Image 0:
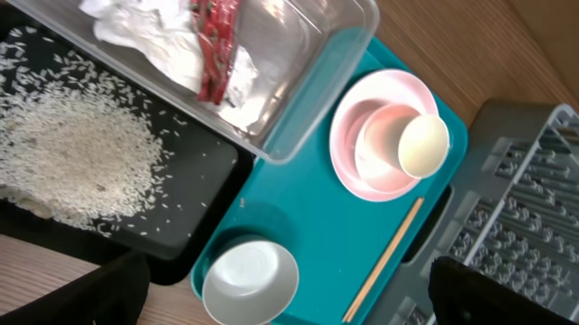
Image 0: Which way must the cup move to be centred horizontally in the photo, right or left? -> left
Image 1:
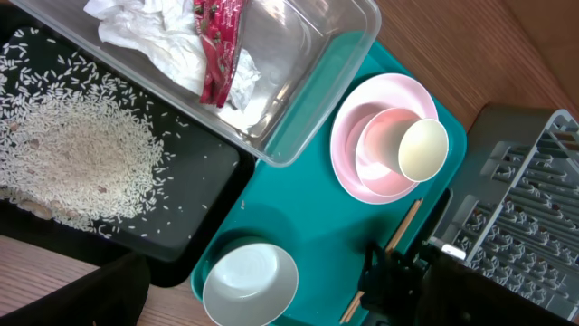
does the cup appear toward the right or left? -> right
